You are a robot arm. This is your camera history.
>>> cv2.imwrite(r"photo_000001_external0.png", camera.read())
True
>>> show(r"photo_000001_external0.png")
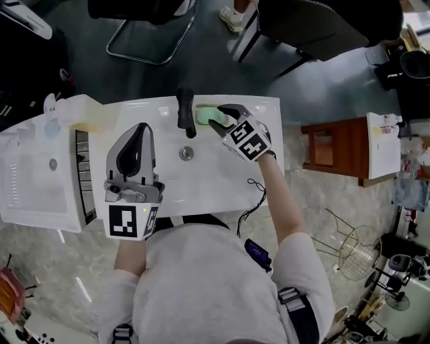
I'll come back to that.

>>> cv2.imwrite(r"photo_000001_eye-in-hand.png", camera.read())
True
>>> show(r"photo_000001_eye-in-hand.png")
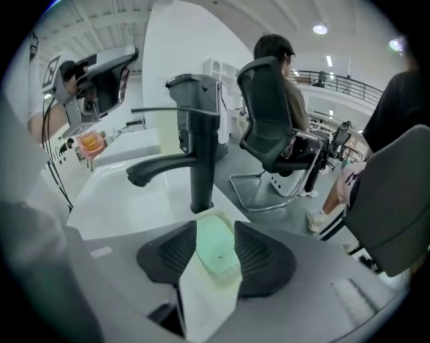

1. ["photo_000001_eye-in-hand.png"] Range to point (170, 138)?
342 millimetres.
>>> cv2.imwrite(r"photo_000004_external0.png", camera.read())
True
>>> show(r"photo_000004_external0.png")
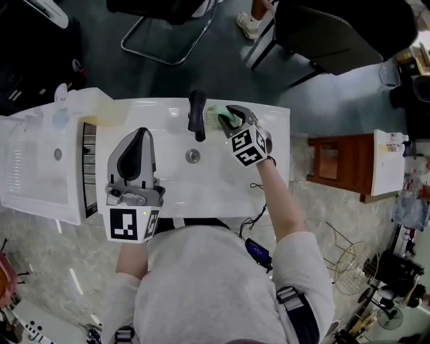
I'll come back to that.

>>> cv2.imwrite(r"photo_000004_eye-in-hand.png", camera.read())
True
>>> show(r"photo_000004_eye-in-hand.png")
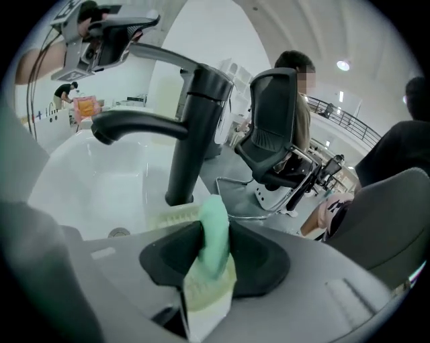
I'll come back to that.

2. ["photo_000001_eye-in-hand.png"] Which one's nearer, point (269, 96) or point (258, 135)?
Point (269, 96).
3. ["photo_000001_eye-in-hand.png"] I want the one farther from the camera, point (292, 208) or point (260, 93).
Point (292, 208).
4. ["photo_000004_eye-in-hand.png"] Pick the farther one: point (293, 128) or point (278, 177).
Point (278, 177).
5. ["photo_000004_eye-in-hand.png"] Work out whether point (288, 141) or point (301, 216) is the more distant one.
Point (301, 216).
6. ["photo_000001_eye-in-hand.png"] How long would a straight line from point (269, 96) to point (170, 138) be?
516 millimetres.
